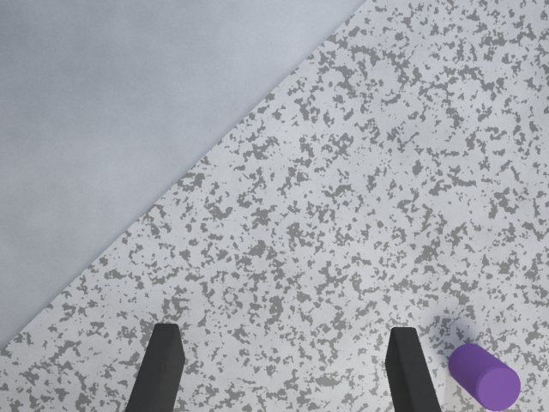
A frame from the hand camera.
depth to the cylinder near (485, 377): 22.1 cm
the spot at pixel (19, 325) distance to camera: 23.0 cm
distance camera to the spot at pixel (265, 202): 23.5 cm
